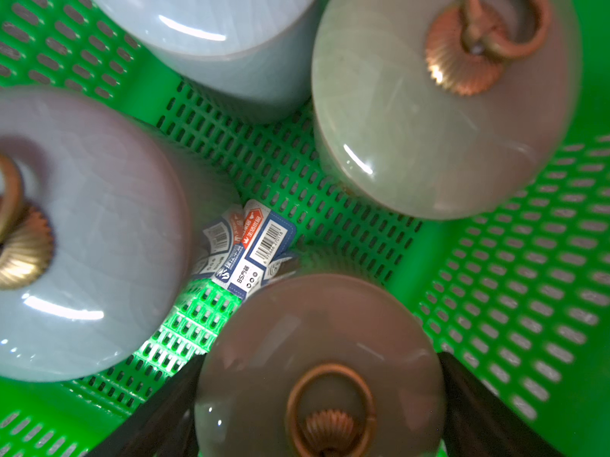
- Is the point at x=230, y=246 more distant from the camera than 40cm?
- no
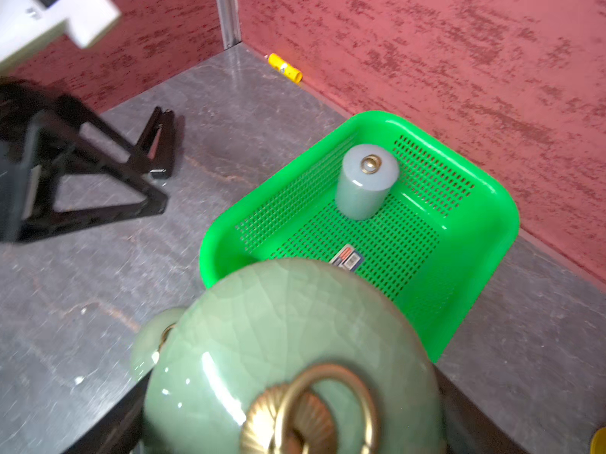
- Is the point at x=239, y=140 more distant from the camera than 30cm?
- yes
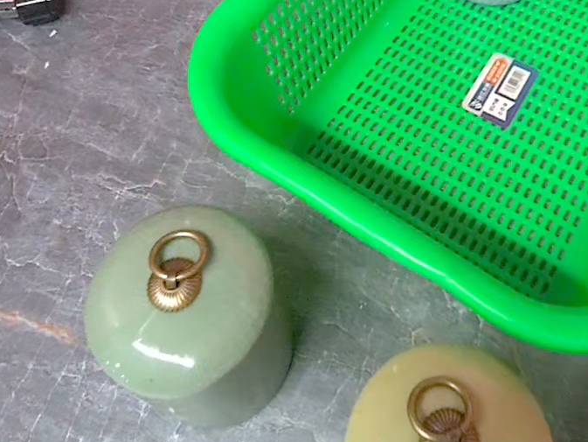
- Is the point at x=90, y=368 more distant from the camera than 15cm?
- yes
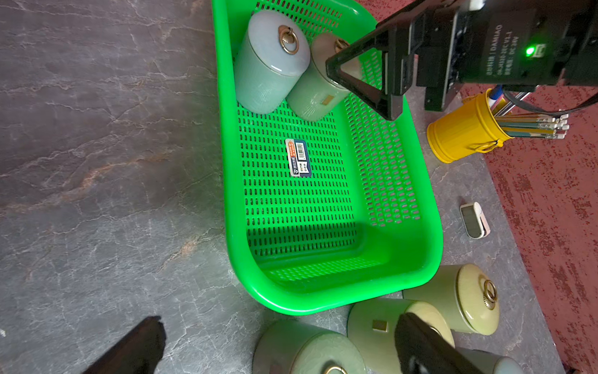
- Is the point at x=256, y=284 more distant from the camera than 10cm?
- yes
